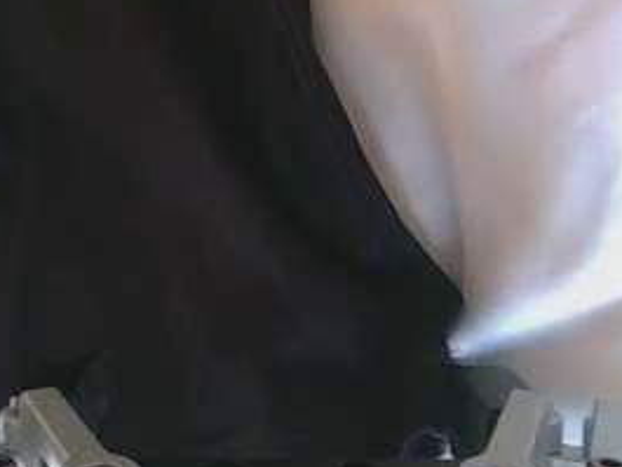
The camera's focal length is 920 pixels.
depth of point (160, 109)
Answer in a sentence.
Point (160, 109) is at a depth of 23.1 centimetres.
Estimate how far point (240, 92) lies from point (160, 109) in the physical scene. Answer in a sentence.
Point (160, 109) and point (240, 92) are 2.2 centimetres apart.
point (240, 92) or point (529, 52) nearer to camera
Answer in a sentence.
Of the two, point (240, 92) and point (529, 52), the one nearest the camera is point (529, 52).
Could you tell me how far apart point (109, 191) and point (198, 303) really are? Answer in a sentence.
Point (198, 303) lies at a distance from point (109, 191) of about 4.2 centimetres.
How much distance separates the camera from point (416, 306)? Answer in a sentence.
From the viewpoint of this photo, point (416, 306) is 20.9 centimetres away.
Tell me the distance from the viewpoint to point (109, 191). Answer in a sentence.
Point (109, 191) appears at a camera distance of 24.1 centimetres.
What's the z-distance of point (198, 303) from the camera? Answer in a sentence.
The camera sees point (198, 303) at a depth of 22.3 centimetres.
